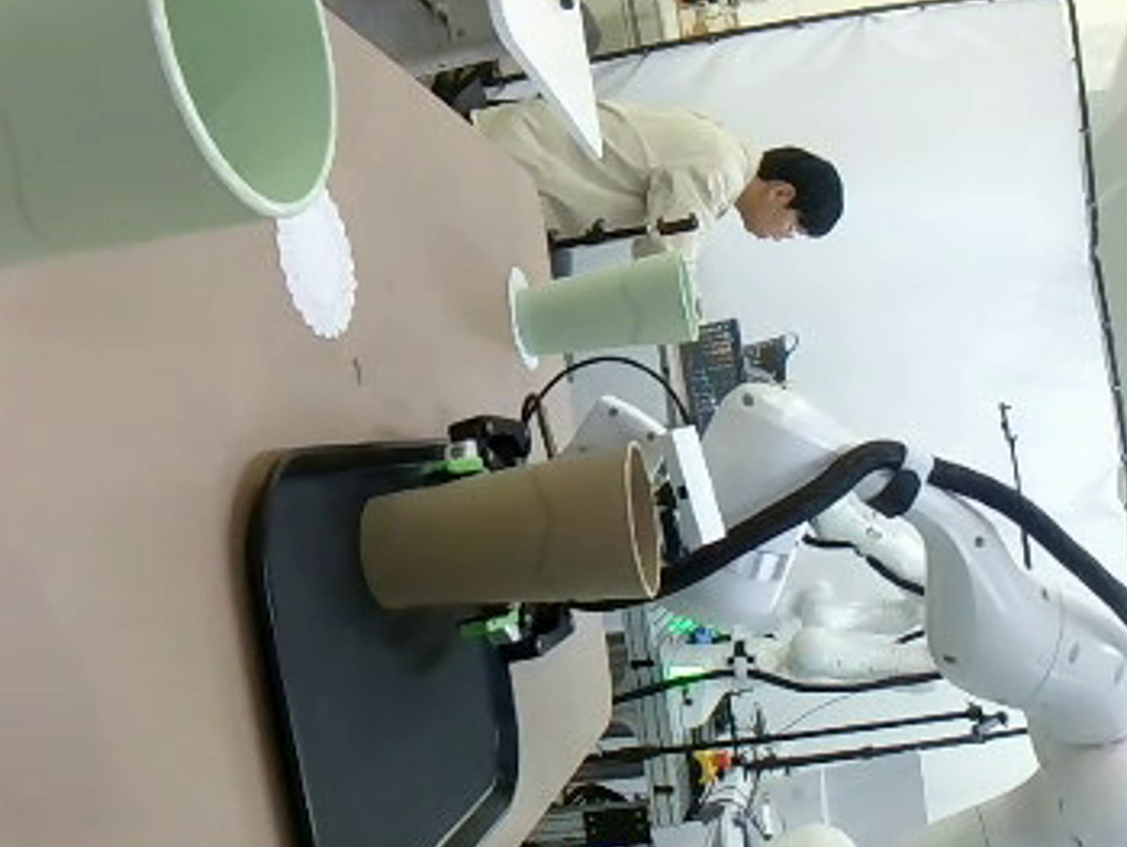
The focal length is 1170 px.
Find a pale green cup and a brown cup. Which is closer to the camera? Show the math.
Pale green cup: at (117, 82), depth ≈ 19.8 cm
Brown cup: at (561, 526), depth ≈ 60.6 cm
Comparison: 19.8 < 60.6
Closer: pale green cup
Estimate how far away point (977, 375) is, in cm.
358.7
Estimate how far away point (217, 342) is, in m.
0.518
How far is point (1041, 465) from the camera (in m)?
3.643
